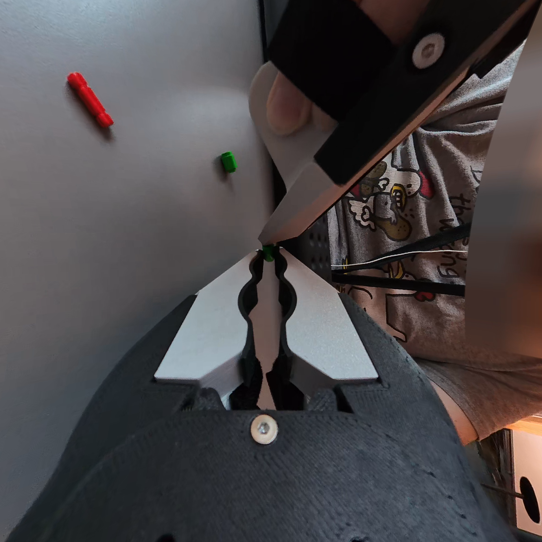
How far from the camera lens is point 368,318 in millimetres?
83

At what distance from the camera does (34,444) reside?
0.210 feet

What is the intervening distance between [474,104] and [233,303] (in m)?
0.343

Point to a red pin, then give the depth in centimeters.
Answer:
(89, 99), 7.7 centimeters

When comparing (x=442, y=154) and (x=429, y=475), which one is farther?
(x=442, y=154)

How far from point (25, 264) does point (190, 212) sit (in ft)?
0.215

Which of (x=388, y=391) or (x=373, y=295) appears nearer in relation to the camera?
(x=388, y=391)

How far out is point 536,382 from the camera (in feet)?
0.882

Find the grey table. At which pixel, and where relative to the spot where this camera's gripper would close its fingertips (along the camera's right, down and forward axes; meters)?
[117,264], offset (-0.057, 0.012, -0.067)

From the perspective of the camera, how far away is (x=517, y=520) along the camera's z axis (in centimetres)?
322.9

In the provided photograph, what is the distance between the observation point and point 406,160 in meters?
0.270

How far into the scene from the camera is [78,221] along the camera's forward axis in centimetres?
7.6

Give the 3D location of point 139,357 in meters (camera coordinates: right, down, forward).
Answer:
(-0.041, 0.027, 0.070)

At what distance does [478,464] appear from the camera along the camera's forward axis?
3.739 m

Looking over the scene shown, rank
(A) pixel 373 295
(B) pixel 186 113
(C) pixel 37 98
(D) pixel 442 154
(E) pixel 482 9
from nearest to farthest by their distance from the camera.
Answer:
(E) pixel 482 9 → (C) pixel 37 98 → (B) pixel 186 113 → (D) pixel 442 154 → (A) pixel 373 295

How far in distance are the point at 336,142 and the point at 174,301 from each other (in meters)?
0.091

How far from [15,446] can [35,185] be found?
7.3 centimetres

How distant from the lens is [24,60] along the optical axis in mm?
67

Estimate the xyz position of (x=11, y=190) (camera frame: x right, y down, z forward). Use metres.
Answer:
(-0.072, -0.022, 0.063)
